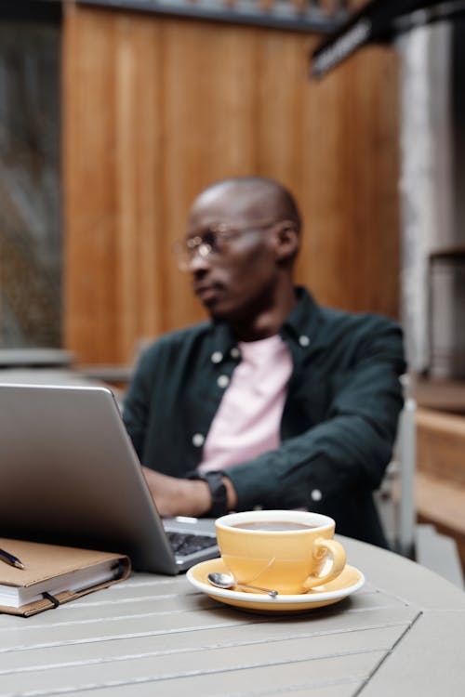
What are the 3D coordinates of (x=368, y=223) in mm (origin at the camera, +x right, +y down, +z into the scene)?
(900, -826, 5723)

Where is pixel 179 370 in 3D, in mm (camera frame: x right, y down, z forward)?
(-113, 46, 1826)

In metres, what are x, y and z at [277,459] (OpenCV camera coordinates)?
(0.07, 0.18, 1.37)

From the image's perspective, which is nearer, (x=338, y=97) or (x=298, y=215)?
(x=298, y=215)

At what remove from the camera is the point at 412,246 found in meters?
5.43

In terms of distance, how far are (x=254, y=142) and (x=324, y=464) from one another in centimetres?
438

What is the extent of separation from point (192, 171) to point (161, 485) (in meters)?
4.45

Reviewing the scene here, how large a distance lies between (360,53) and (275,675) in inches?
220

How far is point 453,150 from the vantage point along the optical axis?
5.01m

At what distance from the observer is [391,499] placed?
1996 mm

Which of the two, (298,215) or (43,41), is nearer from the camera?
(298,215)

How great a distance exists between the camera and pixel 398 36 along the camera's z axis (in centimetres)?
534

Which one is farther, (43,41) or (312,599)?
(43,41)

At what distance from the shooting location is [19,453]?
881 mm

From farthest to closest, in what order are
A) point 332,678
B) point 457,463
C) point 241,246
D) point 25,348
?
1. point 25,348
2. point 457,463
3. point 241,246
4. point 332,678

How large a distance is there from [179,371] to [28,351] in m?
2.88

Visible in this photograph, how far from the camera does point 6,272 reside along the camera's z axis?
5062 millimetres

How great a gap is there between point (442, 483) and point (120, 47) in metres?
3.33

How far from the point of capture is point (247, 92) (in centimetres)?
551

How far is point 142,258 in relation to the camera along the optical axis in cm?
533

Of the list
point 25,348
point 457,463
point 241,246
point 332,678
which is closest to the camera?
point 332,678

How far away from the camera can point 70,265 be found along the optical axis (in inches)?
204

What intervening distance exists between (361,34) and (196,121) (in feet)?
4.27
